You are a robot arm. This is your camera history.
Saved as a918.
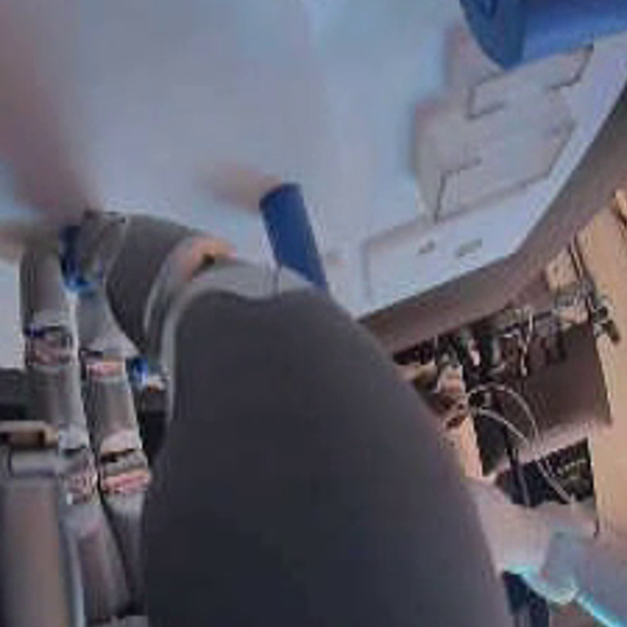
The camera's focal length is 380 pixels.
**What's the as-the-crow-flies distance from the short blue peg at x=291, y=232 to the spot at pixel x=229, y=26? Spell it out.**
sixty millimetres

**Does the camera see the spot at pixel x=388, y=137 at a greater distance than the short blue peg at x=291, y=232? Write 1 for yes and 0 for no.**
1

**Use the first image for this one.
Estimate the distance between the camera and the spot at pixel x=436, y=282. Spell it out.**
three hundred fifty-six millimetres

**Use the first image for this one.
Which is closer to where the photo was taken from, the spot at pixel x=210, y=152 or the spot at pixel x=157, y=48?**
the spot at pixel x=157, y=48

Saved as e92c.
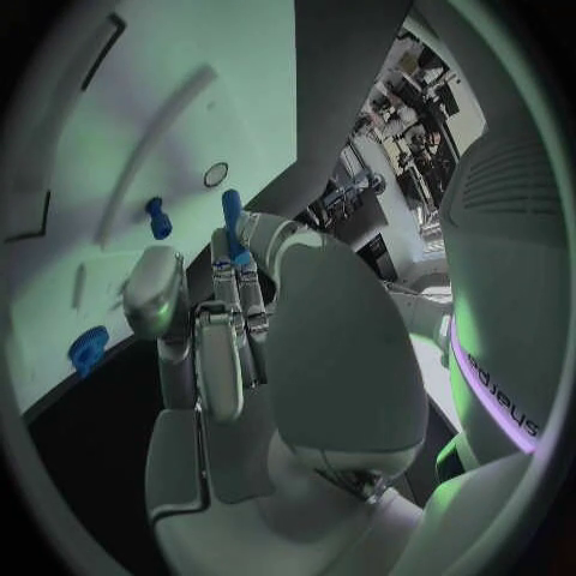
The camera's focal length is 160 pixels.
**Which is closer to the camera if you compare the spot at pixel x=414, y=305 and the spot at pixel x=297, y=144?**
the spot at pixel x=297, y=144

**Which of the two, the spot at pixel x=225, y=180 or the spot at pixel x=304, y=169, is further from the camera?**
the spot at pixel x=304, y=169

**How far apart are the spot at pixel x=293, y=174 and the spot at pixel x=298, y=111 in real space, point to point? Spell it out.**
one hundred twenty-four millimetres

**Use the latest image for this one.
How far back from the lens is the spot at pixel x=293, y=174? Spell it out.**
two hundred thirty-three millimetres

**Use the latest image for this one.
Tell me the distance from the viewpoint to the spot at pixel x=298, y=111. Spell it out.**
one hundred eleven millimetres

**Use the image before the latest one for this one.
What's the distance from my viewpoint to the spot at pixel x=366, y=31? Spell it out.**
one hundred three millimetres

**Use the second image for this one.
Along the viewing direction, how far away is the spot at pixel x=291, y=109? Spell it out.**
one hundred five millimetres

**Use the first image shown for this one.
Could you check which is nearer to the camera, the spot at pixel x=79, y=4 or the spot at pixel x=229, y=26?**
the spot at pixel x=79, y=4

